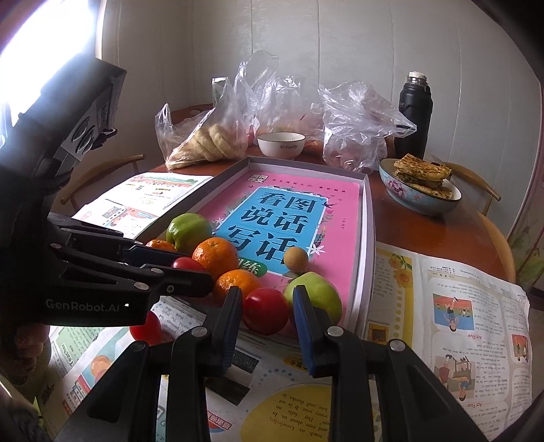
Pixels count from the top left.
In terms of distance from the camera, does the point at column 311, row 83 exceed the point at column 439, row 256? Reply YES or NO.
Answer:
YES
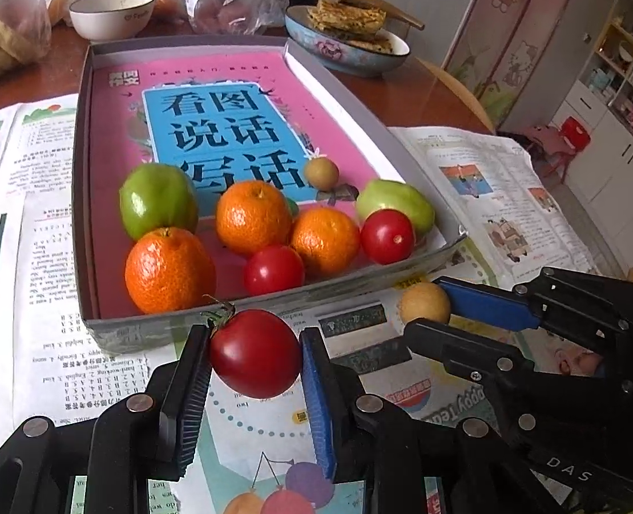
In terms of distance from the camera, does the point at column 92, row 78 exceed the point at column 415, row 440? Reply YES or NO.
Answer:
YES
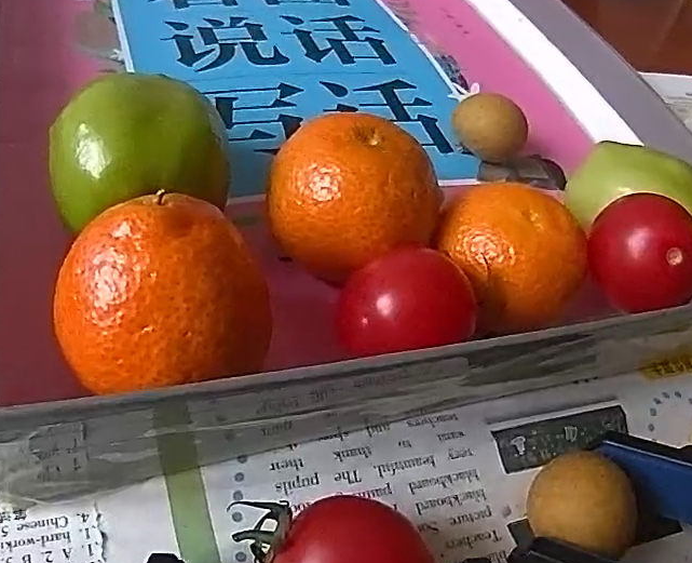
In terms of distance from the camera, does the point at column 631, row 421 exceed the point at column 107, row 182? Reply YES or NO.
Answer:
YES
